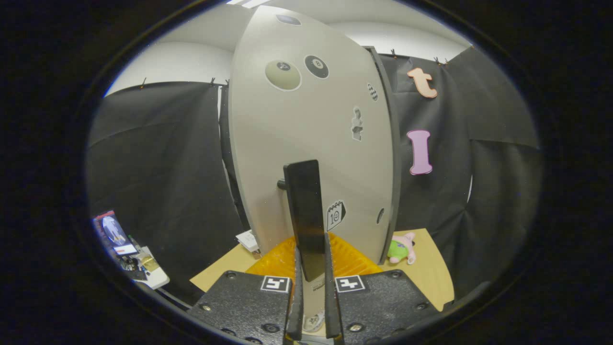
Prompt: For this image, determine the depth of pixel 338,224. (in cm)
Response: 16 cm.

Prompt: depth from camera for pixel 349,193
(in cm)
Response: 16 cm.

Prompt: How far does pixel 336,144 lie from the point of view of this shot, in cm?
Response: 15 cm.

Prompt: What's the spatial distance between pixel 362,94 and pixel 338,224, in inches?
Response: 7 in.

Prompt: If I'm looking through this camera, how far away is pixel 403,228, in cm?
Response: 44 cm.

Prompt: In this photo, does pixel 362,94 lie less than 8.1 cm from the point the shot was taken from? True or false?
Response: False.

